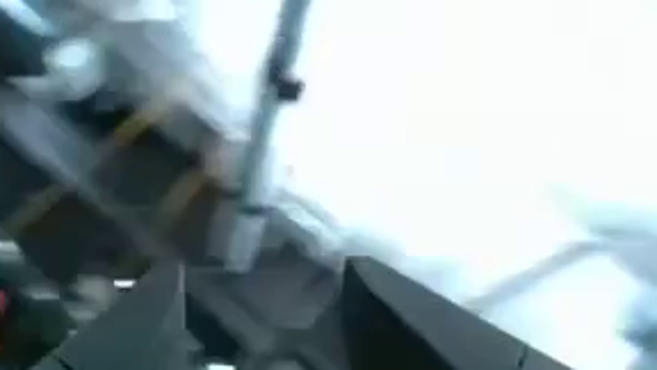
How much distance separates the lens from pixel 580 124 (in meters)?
2.91

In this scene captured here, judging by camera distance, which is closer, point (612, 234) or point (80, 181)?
point (612, 234)

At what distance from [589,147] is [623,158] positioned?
12.0cm

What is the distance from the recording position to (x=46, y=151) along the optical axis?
3.86m

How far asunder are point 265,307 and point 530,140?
5.597 feet

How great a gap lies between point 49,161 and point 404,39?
6.829 ft

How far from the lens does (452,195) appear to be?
3440 mm

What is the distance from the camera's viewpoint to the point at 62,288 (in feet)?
12.36

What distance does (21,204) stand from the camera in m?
3.78

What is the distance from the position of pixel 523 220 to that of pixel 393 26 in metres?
1.07

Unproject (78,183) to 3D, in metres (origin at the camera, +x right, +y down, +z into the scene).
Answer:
(-1.371, -0.004, 3.891)

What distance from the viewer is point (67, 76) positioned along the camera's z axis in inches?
155.35

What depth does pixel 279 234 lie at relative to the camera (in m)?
4.10

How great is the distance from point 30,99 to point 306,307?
6.241 feet

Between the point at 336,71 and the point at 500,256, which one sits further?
the point at 500,256

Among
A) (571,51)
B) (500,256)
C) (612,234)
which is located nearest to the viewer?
(571,51)

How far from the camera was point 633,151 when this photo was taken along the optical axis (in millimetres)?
2916

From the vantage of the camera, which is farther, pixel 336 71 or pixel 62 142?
pixel 62 142

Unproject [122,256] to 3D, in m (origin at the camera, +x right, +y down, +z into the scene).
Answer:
(-1.125, 0.392, 3.905)

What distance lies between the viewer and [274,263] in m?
4.09

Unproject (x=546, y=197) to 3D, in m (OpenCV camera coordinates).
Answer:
(0.868, 0.048, 3.238)

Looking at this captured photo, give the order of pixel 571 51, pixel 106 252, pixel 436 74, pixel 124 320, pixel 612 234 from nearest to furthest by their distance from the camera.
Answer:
1. pixel 124 320
2. pixel 571 51
3. pixel 436 74
4. pixel 612 234
5. pixel 106 252

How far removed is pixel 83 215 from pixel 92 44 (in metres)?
0.93
